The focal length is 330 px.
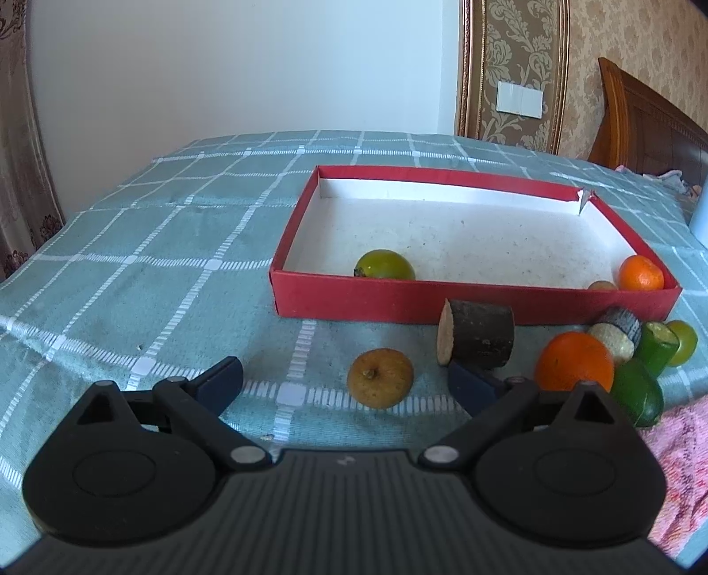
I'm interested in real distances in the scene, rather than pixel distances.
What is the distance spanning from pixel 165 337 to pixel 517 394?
0.189 m

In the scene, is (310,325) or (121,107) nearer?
(310,325)

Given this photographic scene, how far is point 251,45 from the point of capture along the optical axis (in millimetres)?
648

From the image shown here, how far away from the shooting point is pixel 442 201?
0.325 m

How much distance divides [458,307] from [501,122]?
0.876m

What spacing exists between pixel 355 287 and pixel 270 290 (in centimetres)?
6.8

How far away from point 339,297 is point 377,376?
0.190 ft

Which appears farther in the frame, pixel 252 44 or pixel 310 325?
pixel 252 44

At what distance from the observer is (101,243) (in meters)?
0.278

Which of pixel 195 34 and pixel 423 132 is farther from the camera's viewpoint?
pixel 423 132

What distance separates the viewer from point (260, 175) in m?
0.404

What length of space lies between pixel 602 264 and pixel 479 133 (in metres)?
0.697

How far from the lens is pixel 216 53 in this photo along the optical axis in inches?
25.22

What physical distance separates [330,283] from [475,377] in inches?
3.63

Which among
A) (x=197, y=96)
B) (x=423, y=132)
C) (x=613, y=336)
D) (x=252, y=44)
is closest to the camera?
(x=613, y=336)

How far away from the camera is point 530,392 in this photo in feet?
0.272

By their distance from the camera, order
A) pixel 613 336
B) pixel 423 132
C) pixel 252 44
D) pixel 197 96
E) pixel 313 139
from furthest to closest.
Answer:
pixel 423 132 → pixel 197 96 → pixel 252 44 → pixel 313 139 → pixel 613 336

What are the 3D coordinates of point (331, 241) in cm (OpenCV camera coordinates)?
(-1.1, -3.1, 26.3)

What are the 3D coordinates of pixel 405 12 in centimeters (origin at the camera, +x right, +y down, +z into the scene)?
(15.9, -70.9, 64.9)

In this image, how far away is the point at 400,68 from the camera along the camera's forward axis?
74.6 cm

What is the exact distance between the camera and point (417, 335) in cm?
18.3

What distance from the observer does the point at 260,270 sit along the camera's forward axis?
23.6 centimetres

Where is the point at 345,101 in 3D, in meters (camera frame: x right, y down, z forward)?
(0.002, -0.469, 0.780)
